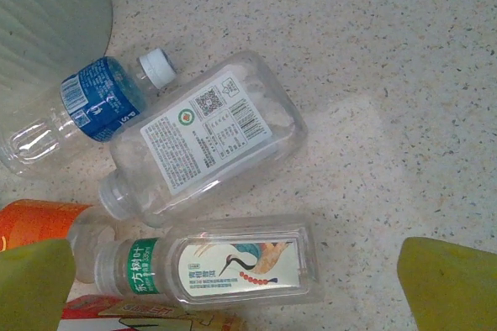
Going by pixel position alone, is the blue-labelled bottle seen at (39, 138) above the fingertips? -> Yes.
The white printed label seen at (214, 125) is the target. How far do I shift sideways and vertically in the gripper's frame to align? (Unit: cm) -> You'd move 1.3 cm left and 3.0 cm down.
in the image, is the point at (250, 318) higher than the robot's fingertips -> No.
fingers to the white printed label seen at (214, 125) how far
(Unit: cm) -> 15.4 cm in a straight line.
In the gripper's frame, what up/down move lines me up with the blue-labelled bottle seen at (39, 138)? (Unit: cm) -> Shift 4.8 cm down.
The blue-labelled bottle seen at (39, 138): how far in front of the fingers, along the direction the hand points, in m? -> Approximately 0.165 m.
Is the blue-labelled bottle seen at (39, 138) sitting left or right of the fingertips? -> Left, no doubt.
